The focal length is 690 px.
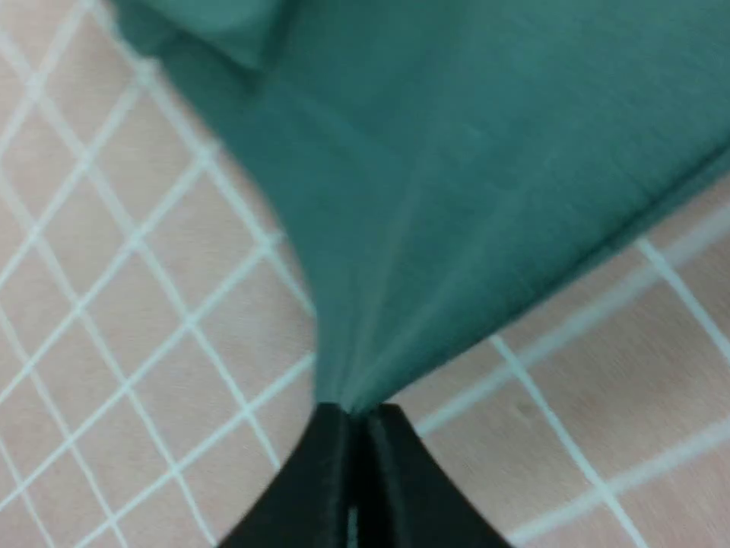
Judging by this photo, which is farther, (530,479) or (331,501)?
(530,479)

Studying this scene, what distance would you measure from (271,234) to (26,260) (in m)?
0.133

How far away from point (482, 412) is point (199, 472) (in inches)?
4.76

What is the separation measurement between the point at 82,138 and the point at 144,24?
0.055m

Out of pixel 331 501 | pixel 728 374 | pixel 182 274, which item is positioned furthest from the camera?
pixel 182 274

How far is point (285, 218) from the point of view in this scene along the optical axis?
9.02 inches

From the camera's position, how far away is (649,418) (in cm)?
18.4

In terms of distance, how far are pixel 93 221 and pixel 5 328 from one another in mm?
80

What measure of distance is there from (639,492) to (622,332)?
4.4 centimetres

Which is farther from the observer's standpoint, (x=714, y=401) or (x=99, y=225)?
(x=99, y=225)

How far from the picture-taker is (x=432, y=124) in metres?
0.202

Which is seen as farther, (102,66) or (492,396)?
(102,66)

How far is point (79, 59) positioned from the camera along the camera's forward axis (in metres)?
0.263

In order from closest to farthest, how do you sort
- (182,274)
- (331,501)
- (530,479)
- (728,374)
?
(331,501)
(728,374)
(530,479)
(182,274)

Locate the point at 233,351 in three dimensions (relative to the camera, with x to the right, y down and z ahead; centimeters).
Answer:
(-4.8, 2.8, 24.9)

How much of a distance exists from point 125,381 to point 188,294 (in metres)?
0.053

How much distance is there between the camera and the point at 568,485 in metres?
0.197

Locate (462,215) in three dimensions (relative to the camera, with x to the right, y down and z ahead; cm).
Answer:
(2.8, -1.7, 20.1)

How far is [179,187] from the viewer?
250mm

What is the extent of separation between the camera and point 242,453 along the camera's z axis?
254mm

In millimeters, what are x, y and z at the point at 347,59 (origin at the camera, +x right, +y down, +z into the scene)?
(-6, -66, 212)

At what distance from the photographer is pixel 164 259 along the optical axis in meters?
0.258

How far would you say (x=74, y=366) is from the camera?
0.956ft
